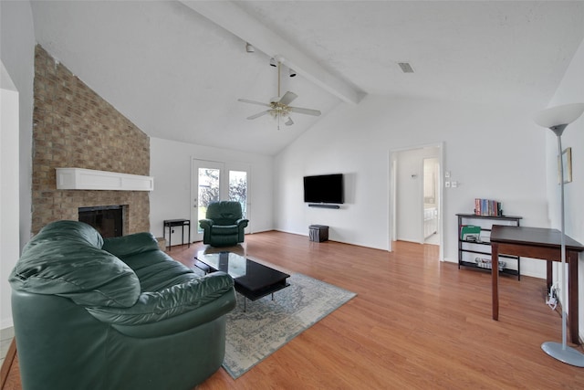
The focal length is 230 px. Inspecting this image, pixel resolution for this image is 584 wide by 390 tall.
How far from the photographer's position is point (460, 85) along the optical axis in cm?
327

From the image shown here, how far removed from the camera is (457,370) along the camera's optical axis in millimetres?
1661

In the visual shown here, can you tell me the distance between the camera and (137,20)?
274 centimetres

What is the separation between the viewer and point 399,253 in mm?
4711

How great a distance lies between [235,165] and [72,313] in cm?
557

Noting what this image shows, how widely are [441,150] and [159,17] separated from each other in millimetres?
4676

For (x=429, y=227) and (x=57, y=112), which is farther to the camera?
(x=429, y=227)

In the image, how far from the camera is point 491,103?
3654mm

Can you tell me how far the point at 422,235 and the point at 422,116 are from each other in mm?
2754

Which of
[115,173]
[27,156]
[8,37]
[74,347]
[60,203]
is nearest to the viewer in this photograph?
[74,347]

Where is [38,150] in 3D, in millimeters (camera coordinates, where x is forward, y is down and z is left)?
(2895, -555, 3141)

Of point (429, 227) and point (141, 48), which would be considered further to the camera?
point (429, 227)

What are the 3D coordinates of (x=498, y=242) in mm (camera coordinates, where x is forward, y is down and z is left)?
(2168, 441, -1920)

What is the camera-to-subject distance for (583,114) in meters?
1.95

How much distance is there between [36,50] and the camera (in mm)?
2744

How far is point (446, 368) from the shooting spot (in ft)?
5.50

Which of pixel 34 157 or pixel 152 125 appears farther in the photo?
pixel 152 125

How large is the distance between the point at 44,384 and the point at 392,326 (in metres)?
2.40

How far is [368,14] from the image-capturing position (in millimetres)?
2178

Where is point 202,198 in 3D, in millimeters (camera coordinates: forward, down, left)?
(5828, 91, 2245)

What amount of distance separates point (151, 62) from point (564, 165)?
16.7 ft

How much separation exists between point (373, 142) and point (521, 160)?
238cm

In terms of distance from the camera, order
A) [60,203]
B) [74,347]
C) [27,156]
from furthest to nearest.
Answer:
1. [60,203]
2. [27,156]
3. [74,347]
